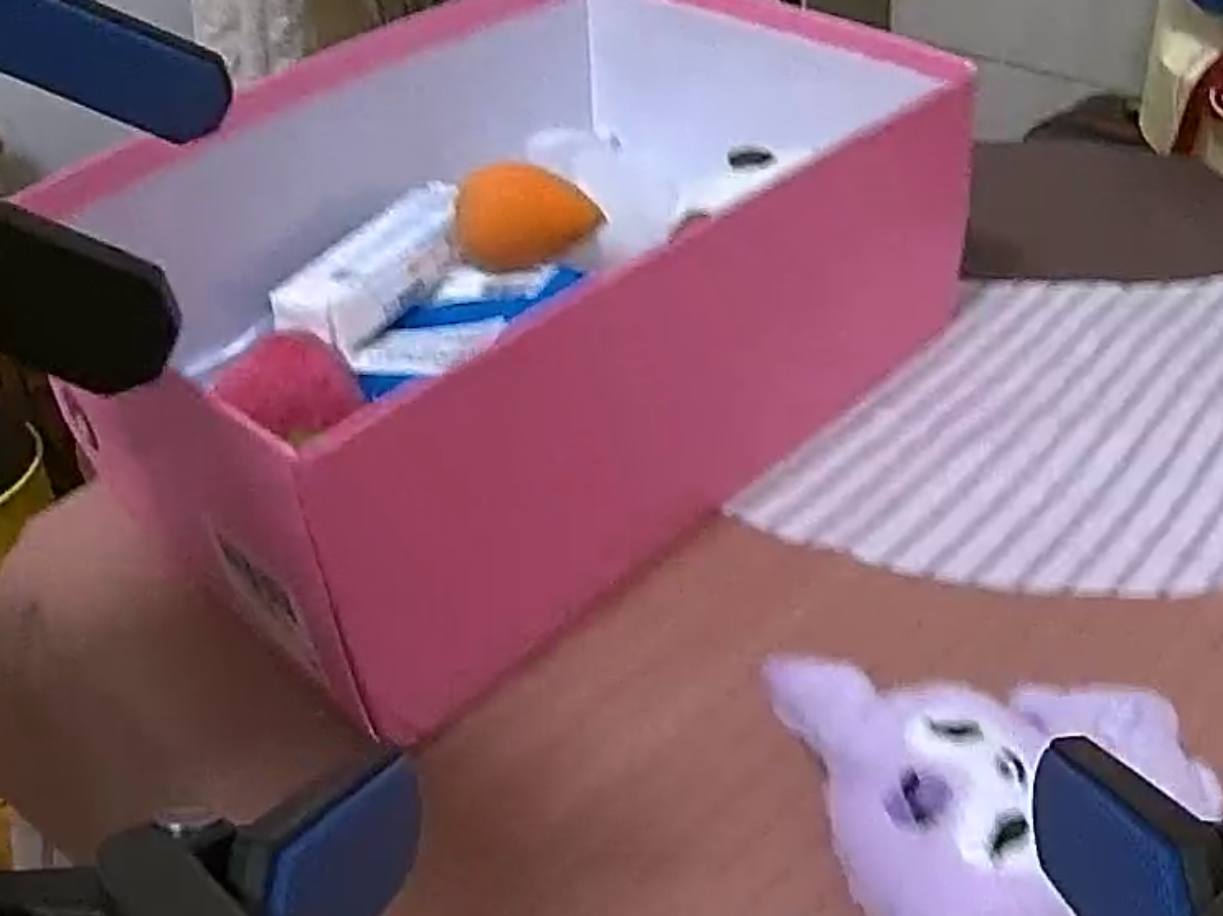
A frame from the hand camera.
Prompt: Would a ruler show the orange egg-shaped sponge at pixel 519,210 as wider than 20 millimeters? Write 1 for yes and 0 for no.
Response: 1

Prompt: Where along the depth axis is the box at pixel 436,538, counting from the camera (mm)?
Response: 304 millimeters

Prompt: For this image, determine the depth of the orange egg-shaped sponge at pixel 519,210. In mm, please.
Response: 433 millimeters

